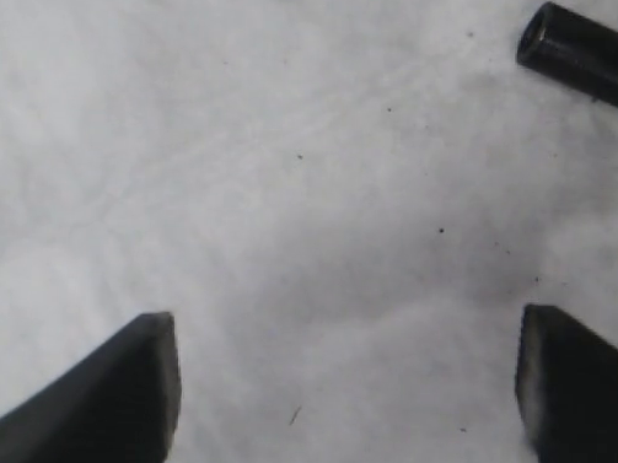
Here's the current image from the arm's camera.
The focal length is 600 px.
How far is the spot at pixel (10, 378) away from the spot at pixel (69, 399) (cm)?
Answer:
9.5 centimeters
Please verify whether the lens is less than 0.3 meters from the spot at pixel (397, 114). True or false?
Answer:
true
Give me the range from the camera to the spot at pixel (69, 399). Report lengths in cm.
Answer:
8.7 centimeters
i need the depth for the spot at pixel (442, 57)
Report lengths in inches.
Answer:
6.5 inches
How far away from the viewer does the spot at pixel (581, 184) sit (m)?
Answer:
0.168 meters
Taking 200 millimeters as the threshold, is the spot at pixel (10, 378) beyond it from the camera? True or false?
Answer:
false
